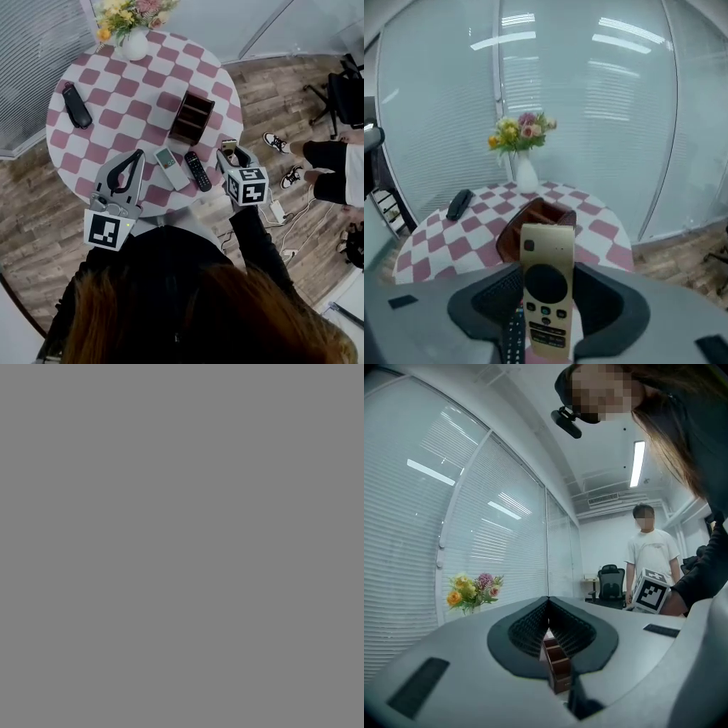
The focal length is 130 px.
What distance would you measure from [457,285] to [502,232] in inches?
7.88

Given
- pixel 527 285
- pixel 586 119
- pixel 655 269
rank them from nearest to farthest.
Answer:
pixel 527 285, pixel 586 119, pixel 655 269

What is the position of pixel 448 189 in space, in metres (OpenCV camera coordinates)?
(-0.696, 0.034, 0.798)

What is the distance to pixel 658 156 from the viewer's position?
689 mm

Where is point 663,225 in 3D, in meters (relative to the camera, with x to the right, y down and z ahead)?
(1.129, 0.384, 0.908)

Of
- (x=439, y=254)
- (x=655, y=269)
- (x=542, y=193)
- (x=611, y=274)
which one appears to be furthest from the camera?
(x=655, y=269)

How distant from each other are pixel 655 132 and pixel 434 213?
127.1 centimetres

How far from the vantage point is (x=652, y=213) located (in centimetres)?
85.3

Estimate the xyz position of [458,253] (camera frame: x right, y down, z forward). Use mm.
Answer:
(-245, 189, 279)

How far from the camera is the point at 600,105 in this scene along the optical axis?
1.994 ft

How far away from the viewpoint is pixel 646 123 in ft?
2.037

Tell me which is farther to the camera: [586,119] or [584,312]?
[586,119]

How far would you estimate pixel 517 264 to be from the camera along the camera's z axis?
92 millimetres

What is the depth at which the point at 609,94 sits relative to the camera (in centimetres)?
58.2

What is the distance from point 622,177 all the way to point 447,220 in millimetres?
964

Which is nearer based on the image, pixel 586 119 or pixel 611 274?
pixel 611 274

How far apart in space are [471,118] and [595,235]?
0.817 metres

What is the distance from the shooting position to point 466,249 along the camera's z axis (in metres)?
0.294

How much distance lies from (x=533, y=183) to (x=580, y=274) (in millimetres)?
500

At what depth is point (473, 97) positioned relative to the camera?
1.963ft

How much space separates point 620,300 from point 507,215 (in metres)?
0.434

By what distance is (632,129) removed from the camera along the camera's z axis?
0.642 m
